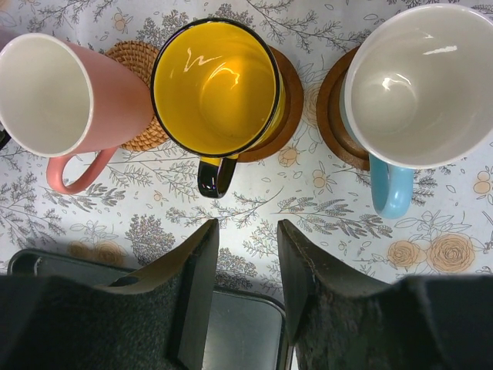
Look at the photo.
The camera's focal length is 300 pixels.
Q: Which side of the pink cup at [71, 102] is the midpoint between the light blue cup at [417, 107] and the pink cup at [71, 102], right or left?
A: Right
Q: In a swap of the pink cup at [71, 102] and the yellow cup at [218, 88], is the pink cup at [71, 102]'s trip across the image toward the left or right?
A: Right
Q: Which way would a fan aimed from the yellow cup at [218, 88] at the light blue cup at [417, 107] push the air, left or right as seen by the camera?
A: Right
